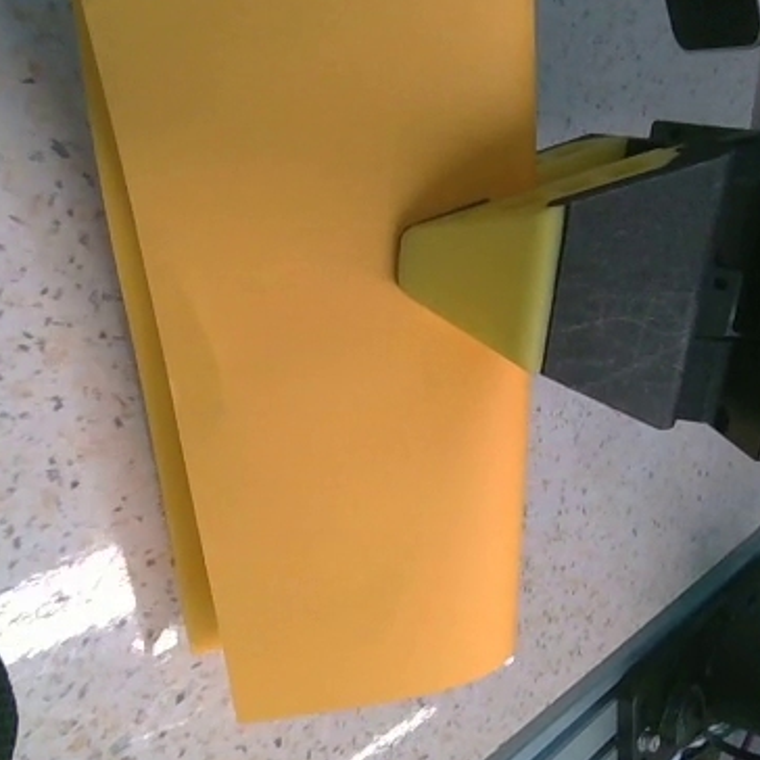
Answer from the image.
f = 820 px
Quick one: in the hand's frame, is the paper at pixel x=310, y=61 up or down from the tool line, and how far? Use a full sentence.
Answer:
Viewed through the wrist-mounted camera, the paper is displaced vertically from the gripper's boresight by 5.8 cm up.
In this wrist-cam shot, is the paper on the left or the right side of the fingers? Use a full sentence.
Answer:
With the gripper as reference, the paper sits to the left.
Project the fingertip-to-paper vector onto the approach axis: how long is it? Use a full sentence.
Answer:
For the fingertips to be even with the paper, the arm must advance 10.8 cm.
